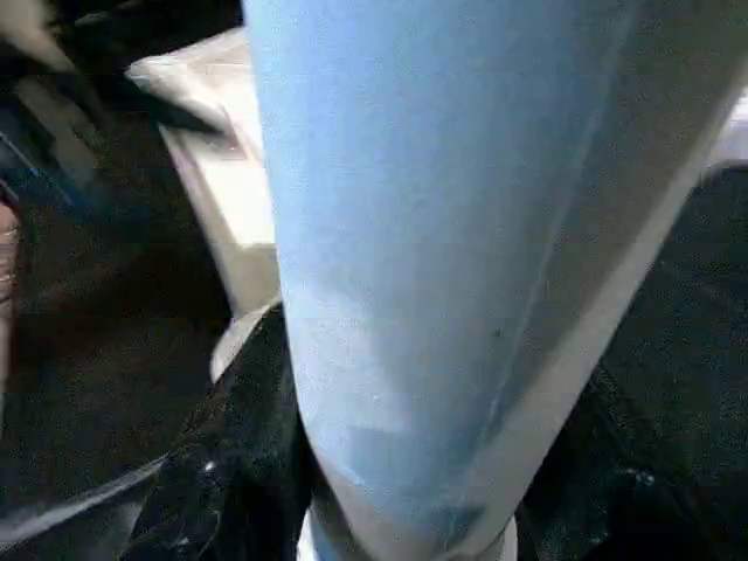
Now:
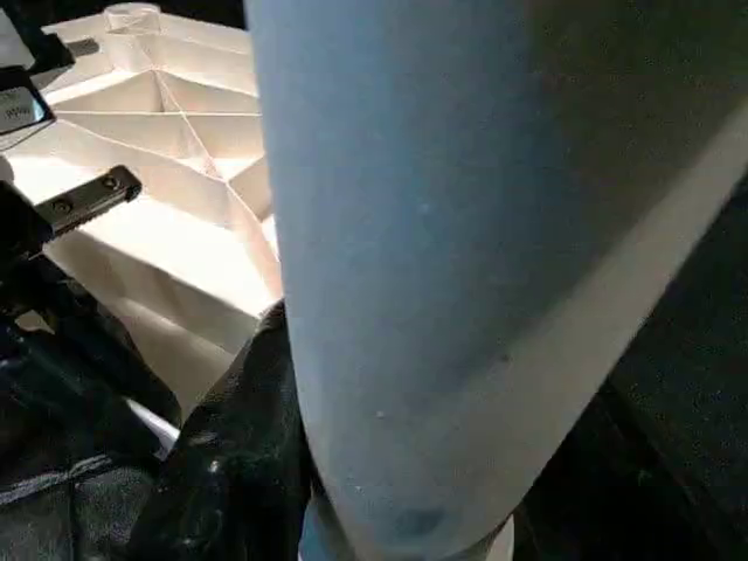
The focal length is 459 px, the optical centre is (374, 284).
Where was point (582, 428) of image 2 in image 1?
on the gripper
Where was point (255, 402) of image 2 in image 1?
on the gripper
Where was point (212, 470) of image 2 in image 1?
on the gripper
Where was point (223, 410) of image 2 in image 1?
on the gripper
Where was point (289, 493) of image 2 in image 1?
on the gripper
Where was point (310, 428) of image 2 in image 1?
on the gripper
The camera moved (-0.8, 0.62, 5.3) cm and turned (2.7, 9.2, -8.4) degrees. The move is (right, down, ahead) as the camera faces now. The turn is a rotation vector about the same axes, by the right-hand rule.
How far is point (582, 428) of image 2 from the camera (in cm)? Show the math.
Same point in image 1: it moves with the camera, so can't triangulate
Depth by eye ≈ 7.0 cm
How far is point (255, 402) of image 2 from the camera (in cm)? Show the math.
Same point in image 1: it moves with the camera, so can't triangulate
Depth by eye ≈ 6.8 cm
